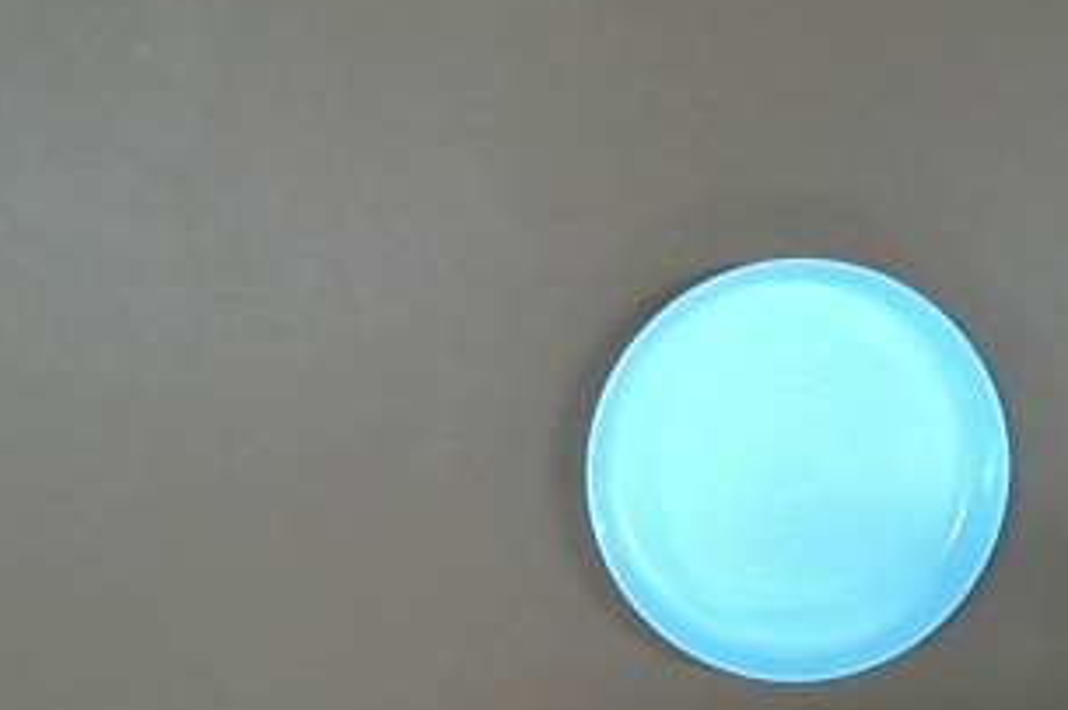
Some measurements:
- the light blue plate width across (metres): 0.187
